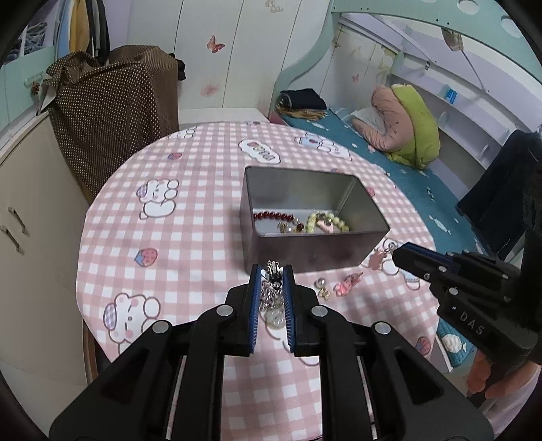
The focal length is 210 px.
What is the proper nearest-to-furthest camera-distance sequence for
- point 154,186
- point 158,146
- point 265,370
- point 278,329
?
point 265,370 → point 278,329 → point 154,186 → point 158,146

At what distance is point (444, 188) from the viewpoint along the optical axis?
3.986 ft

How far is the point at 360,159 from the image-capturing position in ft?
1.477

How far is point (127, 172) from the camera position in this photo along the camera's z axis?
27.3 cm

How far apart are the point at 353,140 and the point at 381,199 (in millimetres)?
1142

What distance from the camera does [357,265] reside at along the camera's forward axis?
23.7 cm

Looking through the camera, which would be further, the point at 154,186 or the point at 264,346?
the point at 154,186

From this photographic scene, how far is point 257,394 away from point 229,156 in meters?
0.341

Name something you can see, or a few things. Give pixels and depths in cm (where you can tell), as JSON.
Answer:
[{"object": "pink checked tablecloth", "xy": [189, 216], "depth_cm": 24.1}, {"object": "open grey tin", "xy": [304, 251], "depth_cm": 18.4}, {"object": "red bead bracelet", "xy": [272, 215]}, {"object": "yellow-green bead bracelet", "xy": [325, 221]}, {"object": "silver clasp", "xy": [274, 270], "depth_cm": 13.4}, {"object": "bright pink charm", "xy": [347, 284], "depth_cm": 21.1}]

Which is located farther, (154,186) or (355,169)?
(355,169)

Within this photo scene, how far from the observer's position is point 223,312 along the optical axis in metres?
0.072

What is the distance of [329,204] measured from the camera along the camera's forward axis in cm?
28.4

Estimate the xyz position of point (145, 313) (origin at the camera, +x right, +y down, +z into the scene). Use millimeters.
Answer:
(-116, 88, 152)

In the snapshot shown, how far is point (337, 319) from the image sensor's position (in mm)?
69

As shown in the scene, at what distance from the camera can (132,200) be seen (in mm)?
238

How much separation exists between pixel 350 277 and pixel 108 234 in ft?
0.954

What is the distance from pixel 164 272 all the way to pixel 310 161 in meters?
0.319

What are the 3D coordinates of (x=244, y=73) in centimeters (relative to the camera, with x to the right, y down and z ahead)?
(-19.1, -104.0, 122.9)
